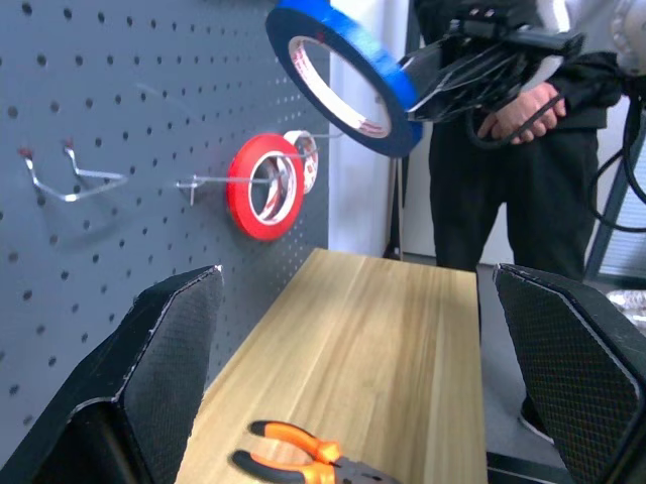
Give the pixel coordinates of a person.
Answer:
(506,152)

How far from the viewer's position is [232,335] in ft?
1.512

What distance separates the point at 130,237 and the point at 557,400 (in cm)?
29.5

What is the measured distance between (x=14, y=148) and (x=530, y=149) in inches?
34.55

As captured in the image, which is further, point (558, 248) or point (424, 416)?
point (558, 248)

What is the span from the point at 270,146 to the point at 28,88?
0.243 meters

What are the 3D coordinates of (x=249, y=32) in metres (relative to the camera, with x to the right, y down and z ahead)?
(-0.075, -0.220, 0.409)

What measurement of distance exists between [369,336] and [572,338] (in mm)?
444

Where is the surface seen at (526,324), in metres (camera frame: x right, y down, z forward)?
(0.045, 0.018, 0.088)

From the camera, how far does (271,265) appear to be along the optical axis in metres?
0.542

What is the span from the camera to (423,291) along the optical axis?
0.600 m

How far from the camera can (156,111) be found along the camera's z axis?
30.4 centimetres

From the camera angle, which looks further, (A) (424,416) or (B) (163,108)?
(A) (424,416)

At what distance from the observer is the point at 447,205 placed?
948 mm

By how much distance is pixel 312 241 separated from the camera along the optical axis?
2.267ft

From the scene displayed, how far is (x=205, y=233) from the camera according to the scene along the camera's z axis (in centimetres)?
37.9

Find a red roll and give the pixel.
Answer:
(264, 188)

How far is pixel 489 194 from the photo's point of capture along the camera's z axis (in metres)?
0.917

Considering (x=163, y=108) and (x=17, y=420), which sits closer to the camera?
(x=17, y=420)
